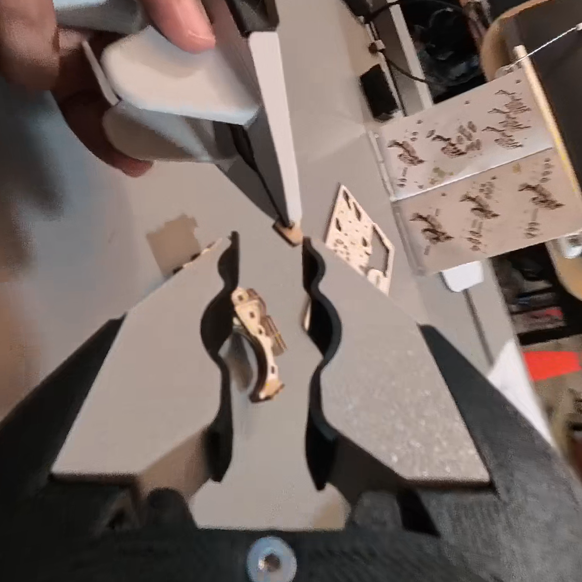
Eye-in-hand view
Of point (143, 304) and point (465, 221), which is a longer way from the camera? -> Point (465, 221)
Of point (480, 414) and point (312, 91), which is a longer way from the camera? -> Point (312, 91)
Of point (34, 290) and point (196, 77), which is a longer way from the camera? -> Point (34, 290)
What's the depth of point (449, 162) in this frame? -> About 45.4 centimeters
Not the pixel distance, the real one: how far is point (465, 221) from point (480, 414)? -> About 41.2 centimeters
